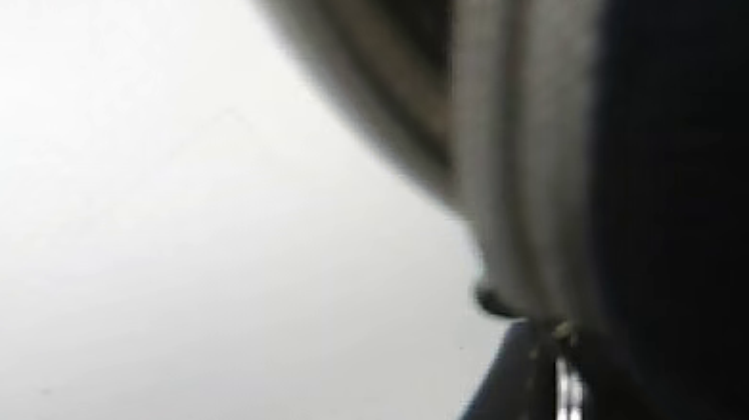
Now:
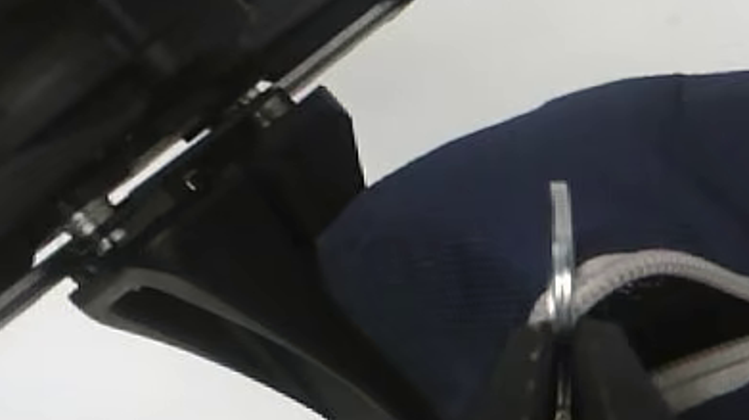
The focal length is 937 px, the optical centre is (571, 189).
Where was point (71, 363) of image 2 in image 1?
[104, 3]
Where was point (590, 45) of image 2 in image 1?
out of view
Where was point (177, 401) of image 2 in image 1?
[248, 44]
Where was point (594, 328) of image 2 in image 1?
on the gripper
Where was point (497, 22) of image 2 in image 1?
out of view
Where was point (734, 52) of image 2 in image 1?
out of view
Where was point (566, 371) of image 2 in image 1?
on the gripper
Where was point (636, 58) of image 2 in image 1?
out of view
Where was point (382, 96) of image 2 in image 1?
out of view
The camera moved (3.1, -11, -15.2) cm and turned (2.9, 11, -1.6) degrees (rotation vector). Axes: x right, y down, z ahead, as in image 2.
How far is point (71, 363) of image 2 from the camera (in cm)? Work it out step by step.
In image 1: (104, 3)
Lens distortion: small
With the camera's turn undone = (104, 3) rotated by (-2.9, -11, 1.6) degrees = (-136, 15)
Disparity in y = 15 - 363 = -348 px
Pixels from centre = 15 - 189 = -174 px
Depth = (focal length * move down - pixels from centre * move ahead) / disparity = (937 * (-11) - (-174) * (-15.2)) / (-348) = (-10307 - 2644.8) / (-348) = -12951.8 / (-348) = 37.2 cm
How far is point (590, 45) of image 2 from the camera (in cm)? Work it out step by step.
In image 1: out of view, so can't triangulate
Depth ≈ 46.5 cm
